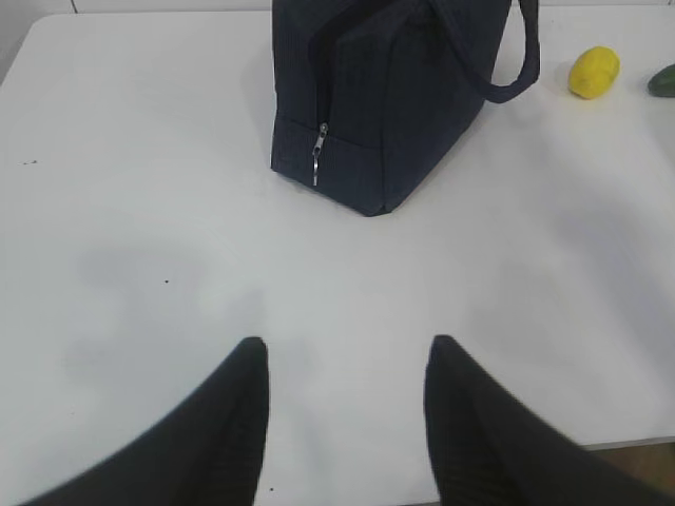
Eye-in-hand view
closer to camera (the spot at [95, 307] vs the spot at [290, 212]) = spot at [95, 307]
